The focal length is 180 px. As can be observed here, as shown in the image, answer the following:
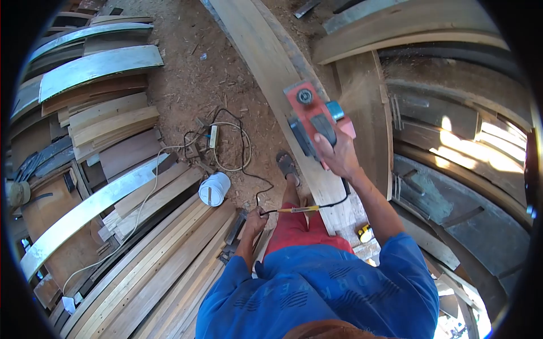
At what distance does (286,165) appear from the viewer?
1.178 metres

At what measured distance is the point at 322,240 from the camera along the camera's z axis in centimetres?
60.6

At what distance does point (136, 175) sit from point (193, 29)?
1.240m

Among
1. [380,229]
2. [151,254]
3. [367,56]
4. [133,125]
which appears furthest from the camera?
[133,125]

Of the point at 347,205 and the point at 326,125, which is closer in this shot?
the point at 326,125

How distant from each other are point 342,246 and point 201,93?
4.243ft

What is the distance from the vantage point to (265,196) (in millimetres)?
1326

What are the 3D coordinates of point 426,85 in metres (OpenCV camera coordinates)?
(0.550, -0.310, 0.373)

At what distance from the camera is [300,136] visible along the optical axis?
0.450 m

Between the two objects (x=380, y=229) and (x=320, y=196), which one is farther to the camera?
(x=320, y=196)

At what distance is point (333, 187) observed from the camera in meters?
0.561

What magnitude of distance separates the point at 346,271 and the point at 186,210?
110.7 centimetres

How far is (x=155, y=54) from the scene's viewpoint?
979 mm

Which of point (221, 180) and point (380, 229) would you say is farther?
point (221, 180)

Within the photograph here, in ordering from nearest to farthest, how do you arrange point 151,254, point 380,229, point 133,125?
point 380,229 < point 151,254 < point 133,125

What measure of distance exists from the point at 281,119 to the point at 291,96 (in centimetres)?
8.5

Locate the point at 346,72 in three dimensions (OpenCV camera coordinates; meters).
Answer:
(0.381, -0.505, 0.720)

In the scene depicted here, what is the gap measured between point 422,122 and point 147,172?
1.700 meters

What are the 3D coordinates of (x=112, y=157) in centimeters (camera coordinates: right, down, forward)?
(-124.2, -11.5, 93.1)

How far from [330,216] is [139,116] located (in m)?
1.460

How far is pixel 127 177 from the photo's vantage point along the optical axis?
3.061 ft

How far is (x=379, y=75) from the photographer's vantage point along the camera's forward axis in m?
0.528

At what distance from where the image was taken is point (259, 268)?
563mm
